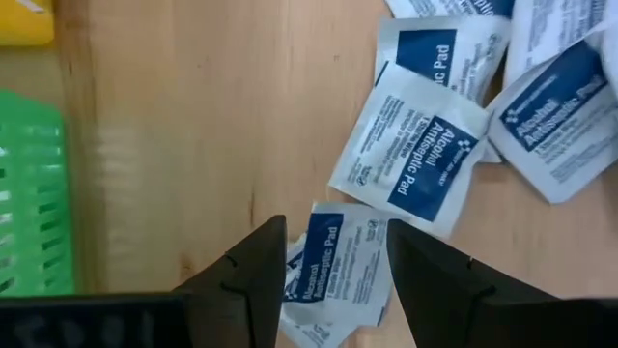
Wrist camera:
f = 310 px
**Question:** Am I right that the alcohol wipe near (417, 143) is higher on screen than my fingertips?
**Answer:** Yes.

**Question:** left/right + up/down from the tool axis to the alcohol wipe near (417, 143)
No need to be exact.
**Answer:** 3 cm right; 3 cm up.

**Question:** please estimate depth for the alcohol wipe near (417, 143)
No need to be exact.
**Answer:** 11 cm.

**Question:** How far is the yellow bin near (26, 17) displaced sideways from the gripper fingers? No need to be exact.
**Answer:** 11 cm left.

